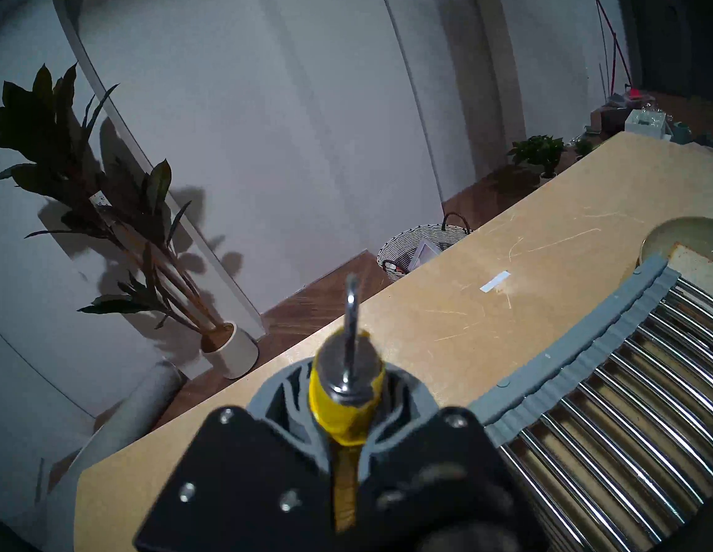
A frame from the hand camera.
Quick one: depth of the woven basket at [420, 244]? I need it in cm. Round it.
approximately 131 cm
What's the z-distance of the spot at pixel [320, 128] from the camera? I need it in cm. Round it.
approximately 152 cm
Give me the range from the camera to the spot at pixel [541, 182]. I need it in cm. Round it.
approximately 170 cm
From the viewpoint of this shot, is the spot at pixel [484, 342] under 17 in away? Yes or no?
yes
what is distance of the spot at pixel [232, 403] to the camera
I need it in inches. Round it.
approximately 15 in
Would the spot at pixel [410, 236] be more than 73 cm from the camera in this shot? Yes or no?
yes
